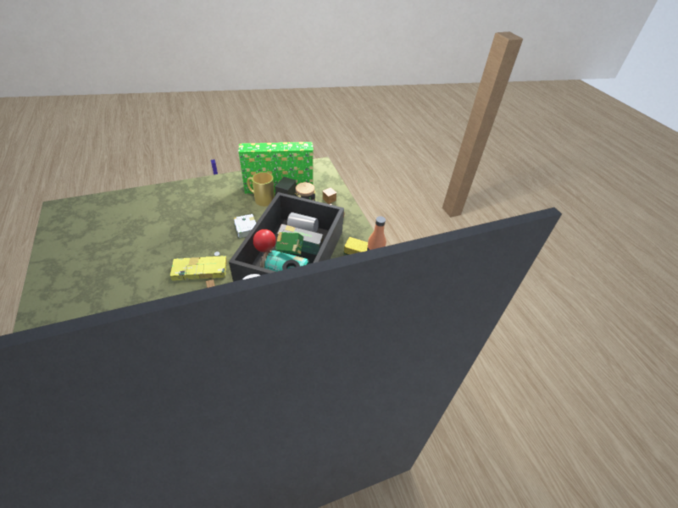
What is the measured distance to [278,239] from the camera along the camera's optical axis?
1.283m

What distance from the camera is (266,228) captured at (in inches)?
55.78

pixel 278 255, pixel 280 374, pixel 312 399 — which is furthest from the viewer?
pixel 278 255

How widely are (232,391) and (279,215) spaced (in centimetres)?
88.4

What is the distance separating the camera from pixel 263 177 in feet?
5.219

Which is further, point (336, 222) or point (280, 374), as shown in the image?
point (336, 222)

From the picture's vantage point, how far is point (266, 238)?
1.257m

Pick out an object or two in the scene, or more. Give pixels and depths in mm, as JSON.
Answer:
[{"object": "box", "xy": [289, 242], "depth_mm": 1263}, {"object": "sponge", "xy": [354, 246], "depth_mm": 1405}, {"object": "mug", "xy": [262, 190], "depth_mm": 1540}]

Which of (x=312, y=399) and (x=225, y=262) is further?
(x=225, y=262)

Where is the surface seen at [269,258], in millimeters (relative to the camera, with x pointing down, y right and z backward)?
(15, -225, -1280)

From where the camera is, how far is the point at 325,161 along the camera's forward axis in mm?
1852

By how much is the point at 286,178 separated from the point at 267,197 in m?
0.110

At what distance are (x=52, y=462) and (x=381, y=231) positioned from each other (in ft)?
3.111

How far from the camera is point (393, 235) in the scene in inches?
112.32

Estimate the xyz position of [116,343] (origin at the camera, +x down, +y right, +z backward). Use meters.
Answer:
(0.120, -0.298, -0.527)

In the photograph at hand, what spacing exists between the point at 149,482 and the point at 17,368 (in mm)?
527

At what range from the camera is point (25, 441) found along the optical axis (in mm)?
608

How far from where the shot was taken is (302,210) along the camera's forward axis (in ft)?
4.856
